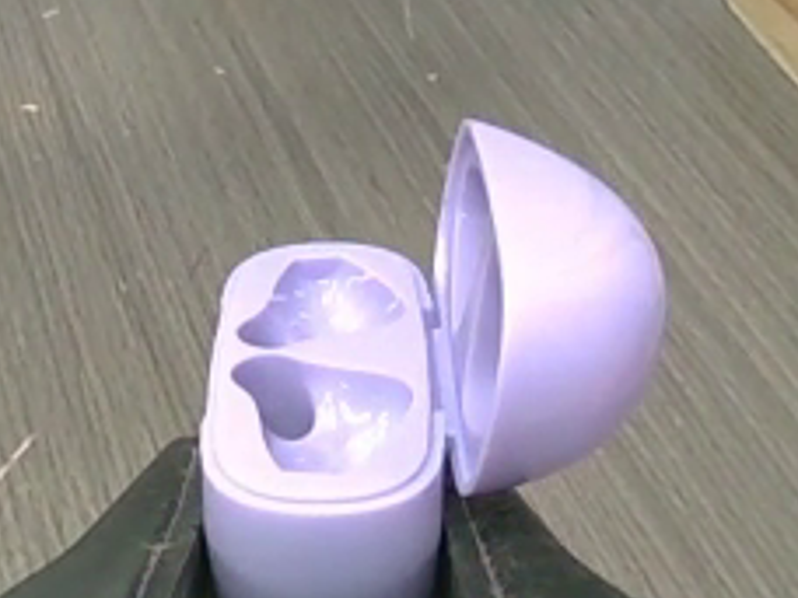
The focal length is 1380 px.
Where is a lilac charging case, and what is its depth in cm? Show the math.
Location: (369, 382)
Edge pixels: (215, 582), (586, 173)
Size in pixels = √((586 - 215)² + (582 - 173)²) = 552 px
Physical size ≈ 4.6 cm
Depth = focal length × physical size / size in pixels = 1380 × 4.6 / 552 = 11.5 cm
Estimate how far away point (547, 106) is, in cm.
46.4
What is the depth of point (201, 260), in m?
0.40
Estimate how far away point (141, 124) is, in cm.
44.5
